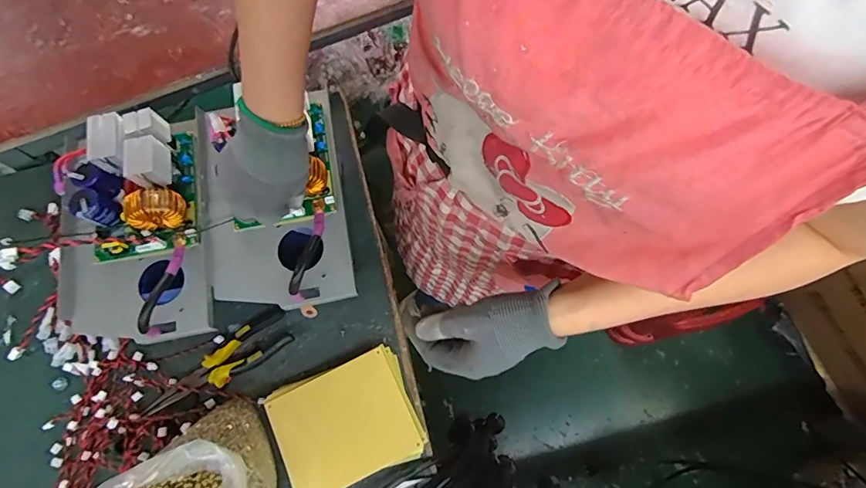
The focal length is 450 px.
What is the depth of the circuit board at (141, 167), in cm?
52.2
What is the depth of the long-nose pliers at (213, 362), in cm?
56.7
